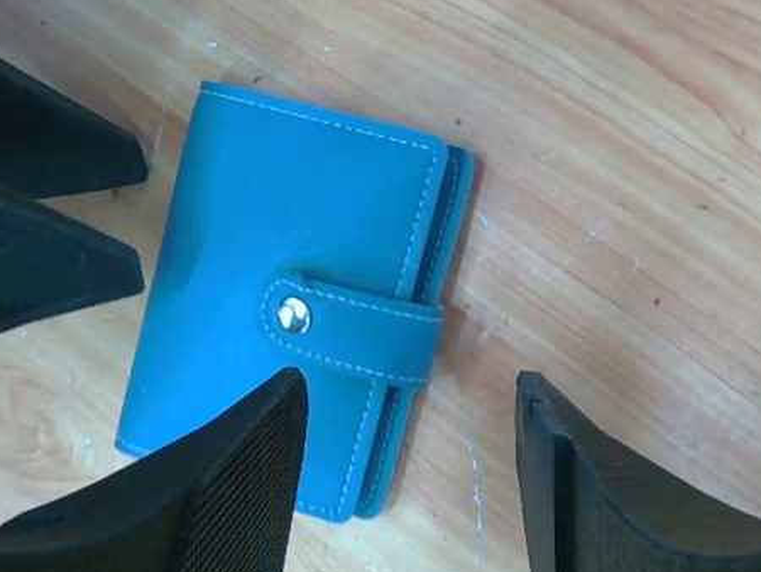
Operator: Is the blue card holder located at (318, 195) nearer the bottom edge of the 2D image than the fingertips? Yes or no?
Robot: No.
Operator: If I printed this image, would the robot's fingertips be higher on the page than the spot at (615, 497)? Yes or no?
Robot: Yes.
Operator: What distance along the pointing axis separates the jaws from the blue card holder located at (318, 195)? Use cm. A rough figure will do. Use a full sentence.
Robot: The axial distance from the jaws to the blue card holder located at (318, 195) is 6 cm.
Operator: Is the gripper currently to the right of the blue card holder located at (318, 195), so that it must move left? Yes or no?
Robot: Yes.
